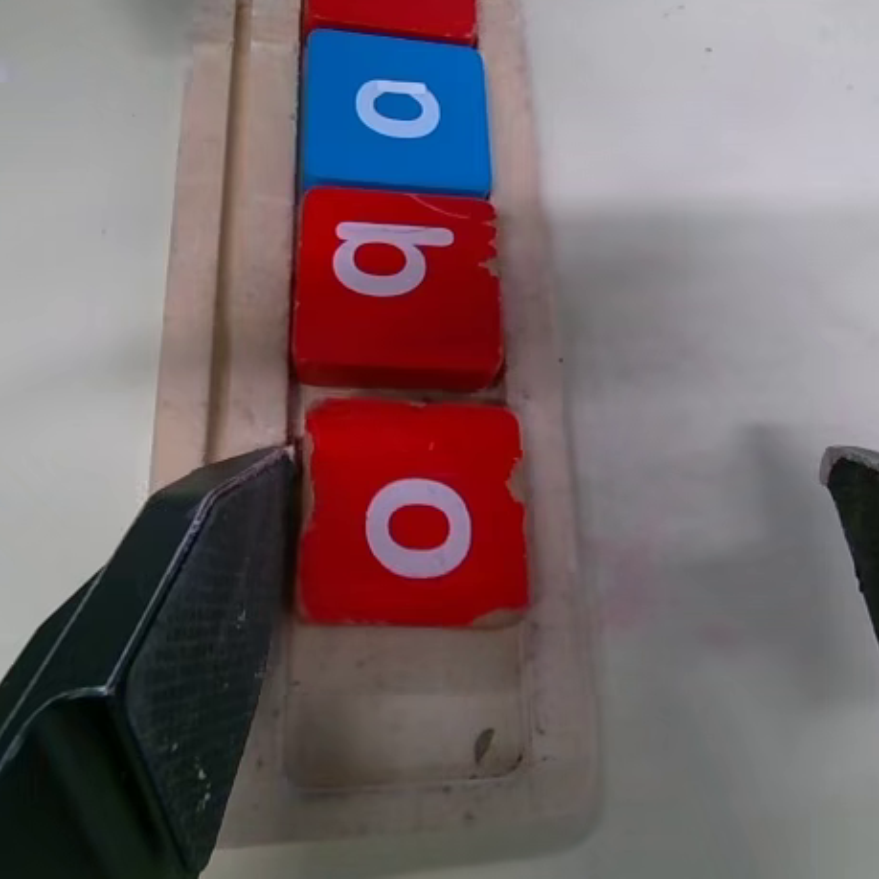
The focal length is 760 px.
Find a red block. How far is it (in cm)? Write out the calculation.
Position in the image: (414, 542)
Edges: (411, 625), (417, 405)
Size in the image = sqrt((417 - 411)^2 + (625 - 405)^2) = 220 px
Real size ≈ 3.0 cm
Depth = focal length * real size / size in the image = 760 * 3.0 / 220 = 10.4 cm
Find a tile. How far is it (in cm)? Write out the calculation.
Position in the image: (393, 108)
Edges: (301, 109), (486, 117)
Size in the image = sqrt((486 - 301)^2 + (117 - 109)^2) = 185 px
Real size ≈ 3.2 cm
Depth = focal length * real size / size in the image = 760 * 3.2 / 185 = 13.1 cm
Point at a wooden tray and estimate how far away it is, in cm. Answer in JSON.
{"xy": [389, 730], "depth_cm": 9.8}
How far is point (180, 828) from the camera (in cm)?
6.5
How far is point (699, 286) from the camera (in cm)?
13.3
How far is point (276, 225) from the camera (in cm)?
12.1
